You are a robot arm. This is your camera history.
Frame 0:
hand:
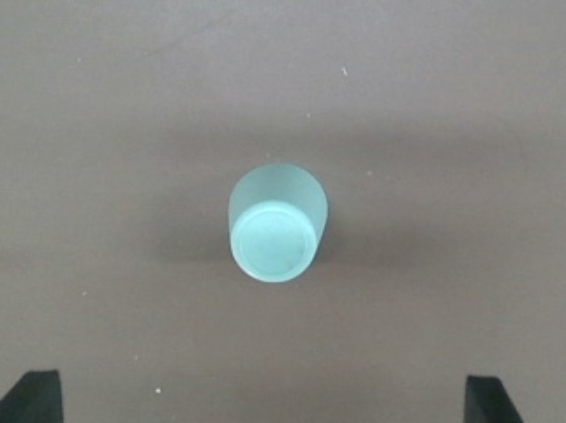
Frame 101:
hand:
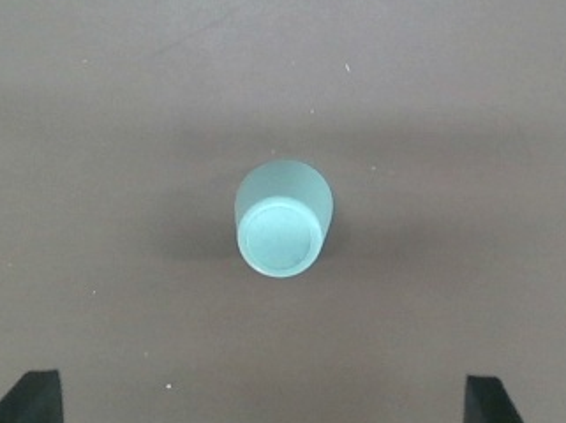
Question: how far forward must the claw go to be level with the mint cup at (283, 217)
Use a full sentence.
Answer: The gripper's remaining advance to be level with the mint cup at (283, 217) is 283 millimetres.

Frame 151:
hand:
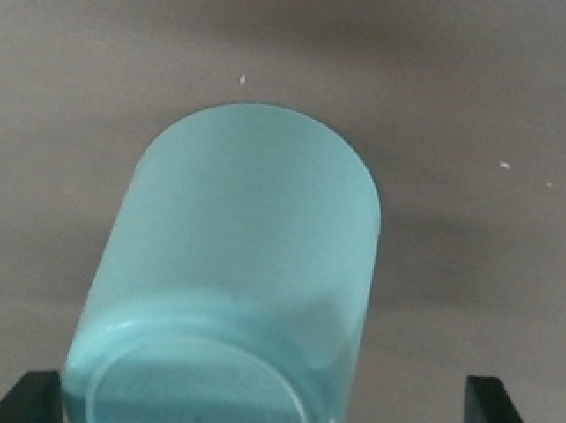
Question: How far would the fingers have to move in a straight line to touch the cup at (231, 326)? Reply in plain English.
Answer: Straight-line range from the fingertips to the cup at (231, 326): 54 millimetres.

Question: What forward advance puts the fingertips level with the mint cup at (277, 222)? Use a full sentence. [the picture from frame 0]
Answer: Measured along the approach axis, the fingertips are short of the mint cup at (277, 222) by 276 millimetres.

